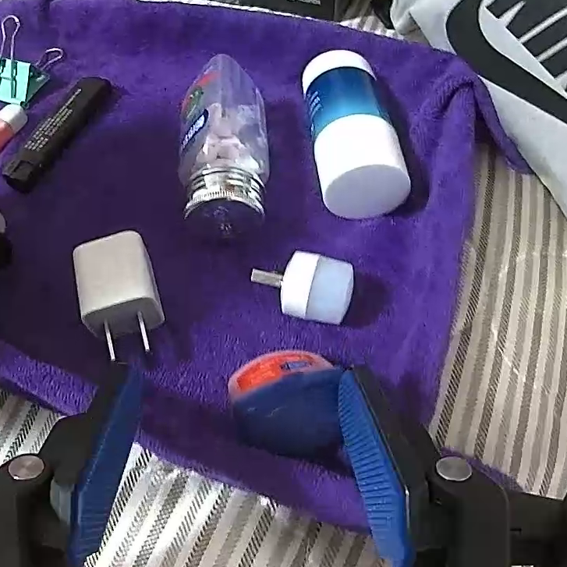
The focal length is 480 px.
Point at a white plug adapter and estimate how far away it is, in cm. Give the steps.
Location: (116, 288)
Endpoints: (101, 238), (128, 334)
Span in pixels = sqrt((128 - 101)**2 + (334 - 238)**2) = 100 px
True span ~ 3.6 cm
Depth = focal length * true span / span in pixels = 480 * 3.6 / 100 = 17.3 cm
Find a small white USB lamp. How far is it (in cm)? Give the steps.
Location: (314, 285)
Endpoints: (252, 275), (351, 295)
Span in pixels = sqrt((351 - 252)**2 + (295 - 275)**2) = 101 px
True span ~ 3.6 cm
Depth = focal length * true span / span in pixels = 480 * 3.6 / 101 = 17.1 cm
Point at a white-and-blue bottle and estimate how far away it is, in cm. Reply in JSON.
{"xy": [351, 132], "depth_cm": 17.8}
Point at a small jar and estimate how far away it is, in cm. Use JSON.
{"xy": [282, 395], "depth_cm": 13.0}
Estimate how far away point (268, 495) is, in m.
0.12
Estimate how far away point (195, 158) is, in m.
0.18
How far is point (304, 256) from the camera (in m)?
0.17
